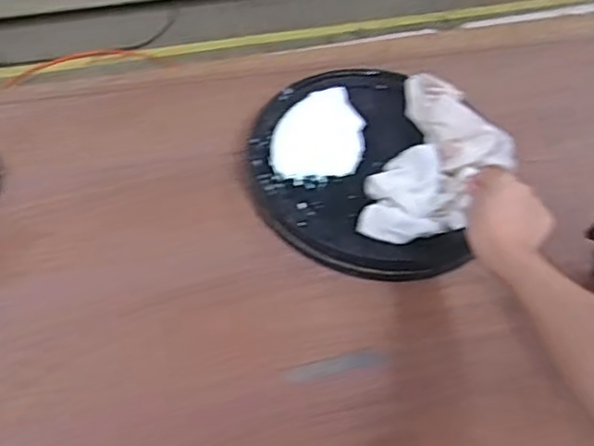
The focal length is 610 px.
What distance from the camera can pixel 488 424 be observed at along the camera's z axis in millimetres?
563

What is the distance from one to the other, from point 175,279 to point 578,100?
693 millimetres

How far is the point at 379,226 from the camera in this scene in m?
0.672

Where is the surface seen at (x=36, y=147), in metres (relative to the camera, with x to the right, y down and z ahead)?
(-0.326, -0.094, 0.763)

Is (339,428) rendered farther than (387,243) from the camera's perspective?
No

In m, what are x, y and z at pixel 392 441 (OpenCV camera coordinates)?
(0.086, 0.196, 0.547)

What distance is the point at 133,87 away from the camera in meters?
0.855

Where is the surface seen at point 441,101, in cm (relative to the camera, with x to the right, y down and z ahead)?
(18.4, -15.5, 77.6)

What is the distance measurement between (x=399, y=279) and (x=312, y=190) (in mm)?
146

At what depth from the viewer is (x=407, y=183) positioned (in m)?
0.683

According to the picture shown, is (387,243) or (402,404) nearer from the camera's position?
(402,404)

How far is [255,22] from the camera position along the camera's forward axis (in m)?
2.516

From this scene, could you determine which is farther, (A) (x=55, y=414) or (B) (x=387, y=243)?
(B) (x=387, y=243)

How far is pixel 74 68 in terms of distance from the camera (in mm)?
2098

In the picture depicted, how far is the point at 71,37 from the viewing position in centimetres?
218.5

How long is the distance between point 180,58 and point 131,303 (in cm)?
173.4

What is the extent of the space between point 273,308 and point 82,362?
7.70 inches

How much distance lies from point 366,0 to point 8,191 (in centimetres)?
223.2

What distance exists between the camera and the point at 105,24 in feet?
7.310

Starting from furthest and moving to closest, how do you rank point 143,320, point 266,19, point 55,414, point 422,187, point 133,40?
1. point 266,19
2. point 133,40
3. point 422,187
4. point 143,320
5. point 55,414

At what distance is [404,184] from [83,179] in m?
0.385

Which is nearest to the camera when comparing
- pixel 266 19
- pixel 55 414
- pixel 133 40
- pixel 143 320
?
pixel 55 414

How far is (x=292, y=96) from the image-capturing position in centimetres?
80.1
